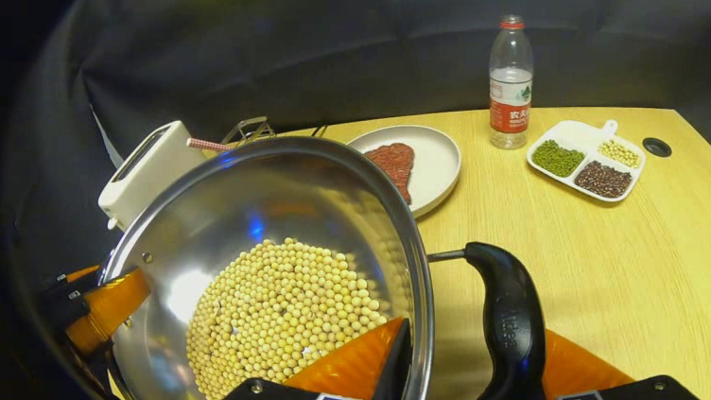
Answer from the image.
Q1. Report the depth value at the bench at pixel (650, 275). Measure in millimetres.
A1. Around 197 millimetres

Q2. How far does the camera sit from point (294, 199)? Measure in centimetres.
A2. Around 22.0 centimetres

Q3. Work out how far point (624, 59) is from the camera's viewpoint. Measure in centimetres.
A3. Around 32.1 centimetres

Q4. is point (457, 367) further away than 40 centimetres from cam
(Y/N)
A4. N

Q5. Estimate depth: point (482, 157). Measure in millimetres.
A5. Around 421 millimetres

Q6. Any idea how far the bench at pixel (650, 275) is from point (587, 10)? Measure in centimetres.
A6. Around 47.0 centimetres

